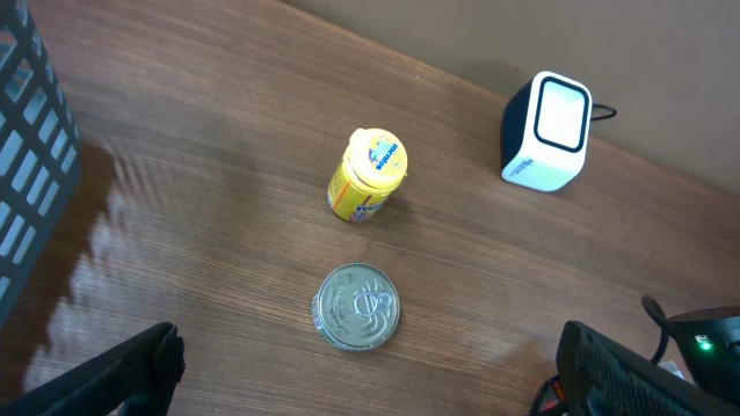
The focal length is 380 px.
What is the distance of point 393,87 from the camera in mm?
489

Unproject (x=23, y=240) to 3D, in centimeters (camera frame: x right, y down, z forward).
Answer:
(-23.7, 2.2, 25.5)

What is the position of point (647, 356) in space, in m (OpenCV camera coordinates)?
(0.333, 0.178, 0.445)

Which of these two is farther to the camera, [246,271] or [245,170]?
[245,170]

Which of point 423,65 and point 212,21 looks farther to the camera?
point 423,65

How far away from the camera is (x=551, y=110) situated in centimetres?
44.5

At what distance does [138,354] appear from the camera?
0.078 m

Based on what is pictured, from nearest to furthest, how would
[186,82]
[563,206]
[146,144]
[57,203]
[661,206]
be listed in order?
[57,203] → [146,144] → [186,82] → [563,206] → [661,206]

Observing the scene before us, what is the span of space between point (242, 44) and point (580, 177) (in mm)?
482

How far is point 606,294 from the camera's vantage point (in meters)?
0.462

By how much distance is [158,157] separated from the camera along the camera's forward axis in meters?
0.361

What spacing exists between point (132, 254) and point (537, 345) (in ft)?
1.348

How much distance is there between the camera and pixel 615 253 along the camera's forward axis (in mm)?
493

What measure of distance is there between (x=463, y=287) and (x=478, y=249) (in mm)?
52

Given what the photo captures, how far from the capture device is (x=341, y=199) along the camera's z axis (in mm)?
359

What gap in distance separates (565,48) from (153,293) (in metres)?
0.541

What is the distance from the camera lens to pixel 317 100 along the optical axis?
1.457 ft

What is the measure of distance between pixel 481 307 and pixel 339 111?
27.5 cm

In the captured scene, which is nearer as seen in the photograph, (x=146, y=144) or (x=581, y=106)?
(x=146, y=144)

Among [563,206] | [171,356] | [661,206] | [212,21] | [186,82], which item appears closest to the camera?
[171,356]

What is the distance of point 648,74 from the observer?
1.594 feet

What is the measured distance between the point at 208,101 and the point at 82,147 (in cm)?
12.3

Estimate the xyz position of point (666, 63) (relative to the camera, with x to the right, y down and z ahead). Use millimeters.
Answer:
(373, -182, 467)
